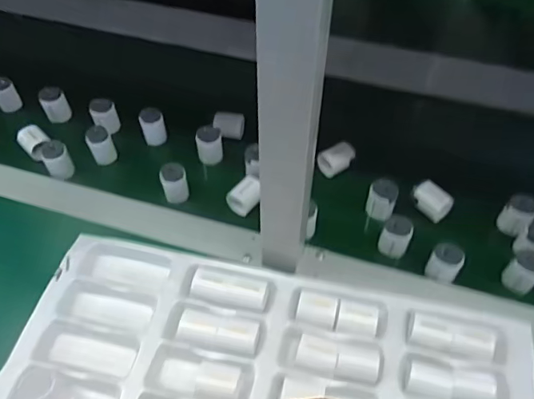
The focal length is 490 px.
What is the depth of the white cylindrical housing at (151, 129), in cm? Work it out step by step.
Endpoints: (148, 106), (157, 146)
Real span ≈ 5.1 cm
Apparent span = √((157 − 148)² + (146 − 106)²) = 41 px
Depth = focal length × real span ÷ apparent span = 490 × 5.1 ÷ 41 = 61.0 cm
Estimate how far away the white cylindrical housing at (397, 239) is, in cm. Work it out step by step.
Endpoints: (403, 216), (387, 256)
Real span ≈ 4.7 cm
Apparent span = √((403 − 387)² + (256 − 216)²) = 43 px
Depth = focal length × real span ÷ apparent span = 490 × 4.7 ÷ 43 = 53.6 cm
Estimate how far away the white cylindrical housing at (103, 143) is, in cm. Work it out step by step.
Endpoints: (91, 126), (111, 163)
Real span ≈ 5.3 cm
Apparent span = √((111 − 91)² + (163 − 126)²) = 42 px
Depth = focal length × real span ÷ apparent span = 490 × 5.3 ÷ 42 = 61.8 cm
